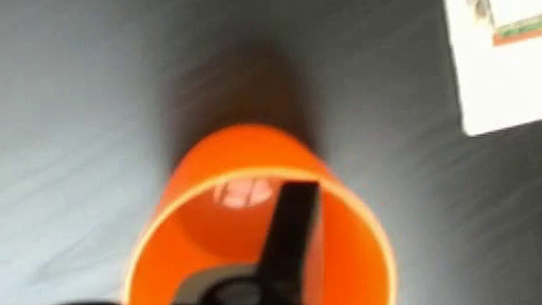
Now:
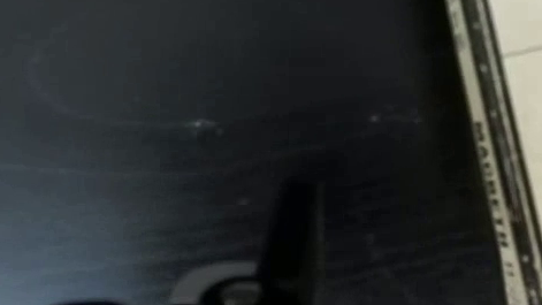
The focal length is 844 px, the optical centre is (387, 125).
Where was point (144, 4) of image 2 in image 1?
out of view
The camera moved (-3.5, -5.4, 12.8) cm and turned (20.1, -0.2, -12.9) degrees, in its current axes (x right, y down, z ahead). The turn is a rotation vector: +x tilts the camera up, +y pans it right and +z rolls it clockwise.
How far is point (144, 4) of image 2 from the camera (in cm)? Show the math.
In image 1: out of view, so can't triangulate
Depth by eye: about 16.7 cm
